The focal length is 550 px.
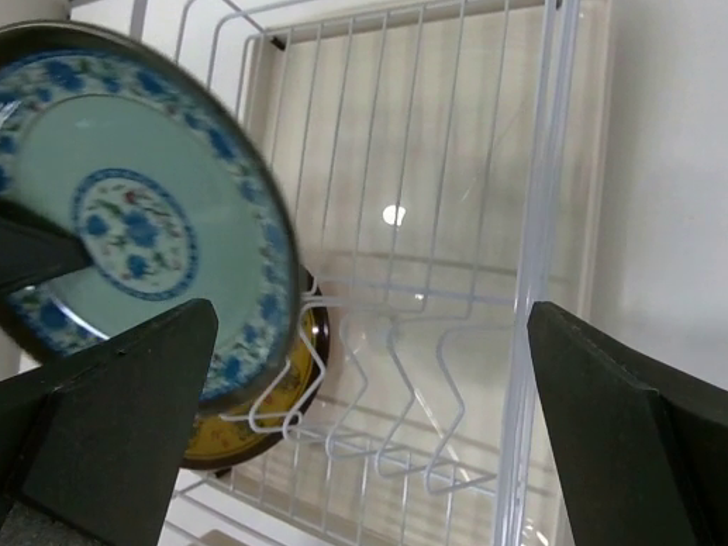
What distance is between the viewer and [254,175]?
0.597 ft

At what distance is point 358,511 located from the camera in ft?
1.32

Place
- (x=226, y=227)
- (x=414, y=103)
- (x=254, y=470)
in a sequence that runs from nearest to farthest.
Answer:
1. (x=226, y=227)
2. (x=414, y=103)
3. (x=254, y=470)

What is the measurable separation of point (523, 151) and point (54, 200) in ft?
0.86

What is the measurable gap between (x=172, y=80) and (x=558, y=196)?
0.24 meters

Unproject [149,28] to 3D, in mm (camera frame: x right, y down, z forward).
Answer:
(-245, -280, 626)

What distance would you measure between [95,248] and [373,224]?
22.6cm

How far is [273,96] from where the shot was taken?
472 mm

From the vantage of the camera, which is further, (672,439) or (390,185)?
(390,185)

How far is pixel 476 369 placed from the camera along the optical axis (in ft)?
1.18

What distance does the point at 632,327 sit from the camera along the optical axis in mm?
325

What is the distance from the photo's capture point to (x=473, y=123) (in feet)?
1.21

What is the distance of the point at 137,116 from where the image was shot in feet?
0.61

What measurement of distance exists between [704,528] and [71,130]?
21.1 centimetres

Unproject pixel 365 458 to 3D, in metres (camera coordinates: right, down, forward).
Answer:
(0.001, 0.132, 0.404)

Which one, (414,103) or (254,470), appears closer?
(414,103)

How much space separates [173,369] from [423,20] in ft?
1.14

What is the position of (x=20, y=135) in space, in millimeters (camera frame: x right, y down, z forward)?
(-124, -50, 201)

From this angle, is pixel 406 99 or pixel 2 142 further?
pixel 406 99

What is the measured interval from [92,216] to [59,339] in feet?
0.20

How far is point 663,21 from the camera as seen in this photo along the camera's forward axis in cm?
32.2

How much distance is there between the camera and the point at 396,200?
40.0 centimetres

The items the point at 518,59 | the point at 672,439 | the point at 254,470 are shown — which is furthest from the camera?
the point at 254,470
